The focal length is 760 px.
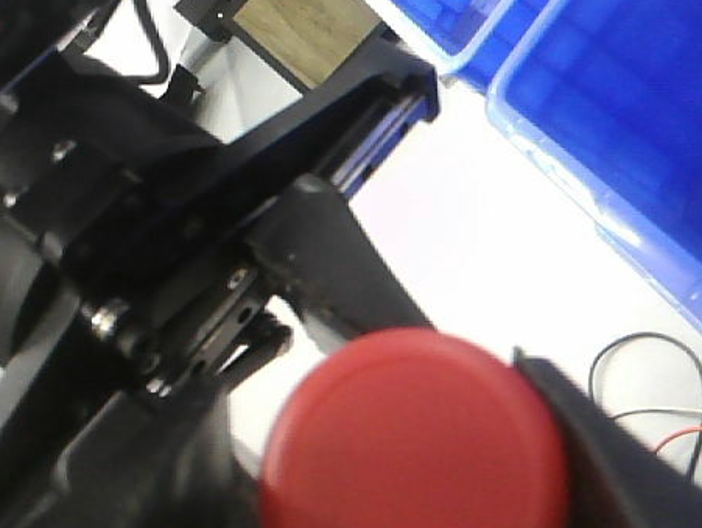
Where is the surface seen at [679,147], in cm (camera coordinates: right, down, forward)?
(20.8, -7.4, 48.3)

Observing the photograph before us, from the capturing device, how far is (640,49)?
44.3cm

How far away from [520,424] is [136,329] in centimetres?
8.0

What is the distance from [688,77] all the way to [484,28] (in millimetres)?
127

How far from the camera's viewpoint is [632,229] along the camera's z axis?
308 mm

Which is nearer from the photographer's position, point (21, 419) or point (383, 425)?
point (383, 425)

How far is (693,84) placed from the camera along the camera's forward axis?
463 millimetres

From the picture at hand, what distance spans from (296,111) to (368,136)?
0.02 metres

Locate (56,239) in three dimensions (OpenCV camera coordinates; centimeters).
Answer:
(-5.3, -0.5, 13.8)

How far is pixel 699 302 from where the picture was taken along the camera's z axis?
0.27 metres

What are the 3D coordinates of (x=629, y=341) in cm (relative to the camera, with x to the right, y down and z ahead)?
(51.5, 14.3, 143.5)

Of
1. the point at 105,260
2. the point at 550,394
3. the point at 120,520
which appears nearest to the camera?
the point at 120,520

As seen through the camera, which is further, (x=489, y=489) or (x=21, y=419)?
(x=21, y=419)

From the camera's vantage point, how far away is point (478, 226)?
191.8 cm

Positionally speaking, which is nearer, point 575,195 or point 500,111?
point 575,195

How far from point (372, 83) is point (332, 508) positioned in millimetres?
114

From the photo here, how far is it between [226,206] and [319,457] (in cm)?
7.7

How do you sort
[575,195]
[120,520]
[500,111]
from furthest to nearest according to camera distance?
[500,111], [575,195], [120,520]

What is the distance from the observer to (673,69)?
0.45 m

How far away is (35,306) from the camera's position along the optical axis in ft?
0.49

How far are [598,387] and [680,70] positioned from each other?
107.8 cm

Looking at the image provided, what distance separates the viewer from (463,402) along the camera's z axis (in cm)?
9.5

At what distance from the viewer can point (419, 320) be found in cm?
14.6
